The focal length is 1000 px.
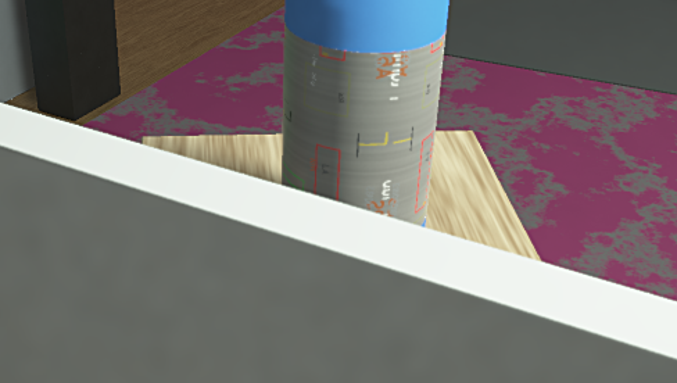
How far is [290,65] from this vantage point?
1.268 ft

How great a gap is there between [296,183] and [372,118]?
0.156 feet

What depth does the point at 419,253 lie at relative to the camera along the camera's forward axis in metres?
0.234

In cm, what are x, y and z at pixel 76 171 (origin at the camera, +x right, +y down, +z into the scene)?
(-6.8, -0.5, 26.1)

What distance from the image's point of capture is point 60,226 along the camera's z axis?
0.274 metres

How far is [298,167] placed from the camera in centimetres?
40.1

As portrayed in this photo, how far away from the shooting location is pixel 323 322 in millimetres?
245

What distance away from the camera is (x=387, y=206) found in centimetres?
40.0

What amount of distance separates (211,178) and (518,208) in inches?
14.44

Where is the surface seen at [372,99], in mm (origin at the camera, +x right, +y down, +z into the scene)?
(13, -34, 374)

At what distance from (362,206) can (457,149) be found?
5.25 inches

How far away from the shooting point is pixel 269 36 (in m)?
0.819

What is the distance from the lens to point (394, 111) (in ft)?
1.244

